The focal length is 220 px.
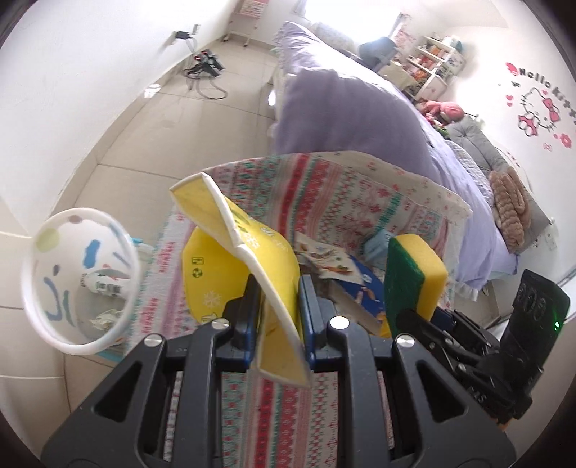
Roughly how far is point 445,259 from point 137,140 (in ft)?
3.254

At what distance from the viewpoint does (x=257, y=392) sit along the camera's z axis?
0.608 feet

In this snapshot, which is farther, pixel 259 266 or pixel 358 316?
pixel 358 316

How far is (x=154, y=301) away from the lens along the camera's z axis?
0.185 meters

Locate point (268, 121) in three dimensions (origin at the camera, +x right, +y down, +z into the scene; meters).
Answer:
(-0.059, -0.534, 1.014)

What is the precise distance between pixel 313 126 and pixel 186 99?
948 millimetres

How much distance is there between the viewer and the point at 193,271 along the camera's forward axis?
0.133 meters

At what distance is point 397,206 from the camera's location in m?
0.275

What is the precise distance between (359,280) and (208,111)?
0.973 metres

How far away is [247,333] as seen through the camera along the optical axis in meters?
0.076

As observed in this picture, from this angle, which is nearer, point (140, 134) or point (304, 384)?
point (304, 384)

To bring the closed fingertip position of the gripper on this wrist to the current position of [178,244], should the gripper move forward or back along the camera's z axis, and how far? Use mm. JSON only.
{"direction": "forward", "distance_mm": 93}

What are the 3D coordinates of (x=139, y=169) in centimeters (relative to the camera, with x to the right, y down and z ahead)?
(-45.7, -19.4, 60.0)

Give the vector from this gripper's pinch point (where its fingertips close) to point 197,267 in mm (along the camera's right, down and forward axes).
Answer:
(-52, -10, 3)

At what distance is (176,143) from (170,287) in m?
0.701

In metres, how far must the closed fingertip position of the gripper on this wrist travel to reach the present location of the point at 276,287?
0.043

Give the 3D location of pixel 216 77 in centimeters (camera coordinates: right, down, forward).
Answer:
(-40.0, -94.3, 110.9)

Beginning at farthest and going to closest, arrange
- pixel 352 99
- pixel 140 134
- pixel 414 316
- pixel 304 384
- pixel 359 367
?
pixel 140 134 > pixel 352 99 > pixel 414 316 > pixel 304 384 > pixel 359 367

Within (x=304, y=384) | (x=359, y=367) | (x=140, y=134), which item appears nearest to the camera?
(x=359, y=367)

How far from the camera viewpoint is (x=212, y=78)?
1.092 m

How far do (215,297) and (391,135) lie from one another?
26.2 centimetres

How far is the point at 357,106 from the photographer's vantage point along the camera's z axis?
0.747 feet

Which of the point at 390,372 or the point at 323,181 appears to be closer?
the point at 390,372

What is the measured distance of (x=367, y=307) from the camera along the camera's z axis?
26.5 centimetres

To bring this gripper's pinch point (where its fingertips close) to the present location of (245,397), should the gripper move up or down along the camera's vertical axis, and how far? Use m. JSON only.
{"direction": "down", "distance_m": 0.140}

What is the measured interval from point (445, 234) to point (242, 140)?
2.642 feet

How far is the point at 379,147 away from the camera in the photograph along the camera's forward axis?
0.803 feet
